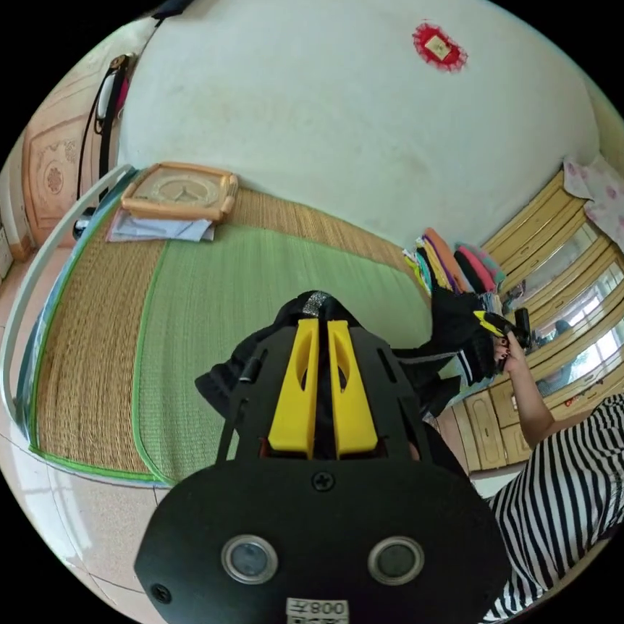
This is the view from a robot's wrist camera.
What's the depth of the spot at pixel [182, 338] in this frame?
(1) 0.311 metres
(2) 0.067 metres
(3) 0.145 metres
1
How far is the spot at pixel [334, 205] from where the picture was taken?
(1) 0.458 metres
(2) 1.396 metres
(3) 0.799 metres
3
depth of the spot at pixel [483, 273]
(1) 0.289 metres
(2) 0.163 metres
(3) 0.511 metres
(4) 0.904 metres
4
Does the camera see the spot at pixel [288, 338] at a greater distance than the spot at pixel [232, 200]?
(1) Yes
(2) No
2
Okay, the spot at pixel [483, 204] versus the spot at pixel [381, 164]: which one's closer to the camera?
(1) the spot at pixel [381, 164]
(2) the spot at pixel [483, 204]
1
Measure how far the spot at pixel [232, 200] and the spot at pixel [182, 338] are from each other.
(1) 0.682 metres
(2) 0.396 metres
2
